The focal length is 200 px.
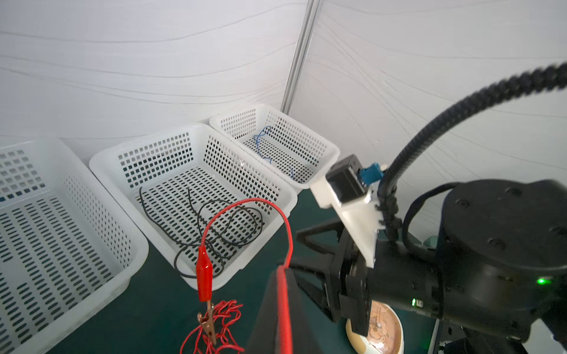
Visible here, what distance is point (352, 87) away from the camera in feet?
2.136

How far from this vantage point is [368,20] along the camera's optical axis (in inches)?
22.36

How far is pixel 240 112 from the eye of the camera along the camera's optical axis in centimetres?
65.9

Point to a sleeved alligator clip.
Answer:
(203,272)

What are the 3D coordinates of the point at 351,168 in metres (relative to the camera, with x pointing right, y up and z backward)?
(0.062, 0.001, -0.173)

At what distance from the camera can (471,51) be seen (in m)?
0.444

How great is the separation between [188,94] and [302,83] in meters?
0.433

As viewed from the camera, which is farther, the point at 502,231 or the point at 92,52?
the point at 92,52

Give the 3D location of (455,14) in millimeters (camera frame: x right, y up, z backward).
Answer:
(394, 325, -445)

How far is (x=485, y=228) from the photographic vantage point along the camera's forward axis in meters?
0.115

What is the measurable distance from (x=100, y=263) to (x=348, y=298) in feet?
1.338

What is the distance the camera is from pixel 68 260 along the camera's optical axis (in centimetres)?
33.3

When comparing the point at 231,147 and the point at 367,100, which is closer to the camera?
the point at 231,147

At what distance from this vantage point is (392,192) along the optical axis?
17.1cm

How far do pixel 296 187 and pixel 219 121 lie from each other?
0.311m

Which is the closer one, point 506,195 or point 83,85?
point 506,195

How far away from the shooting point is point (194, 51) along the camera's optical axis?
49.0 cm

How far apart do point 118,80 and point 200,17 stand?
22.2 centimetres
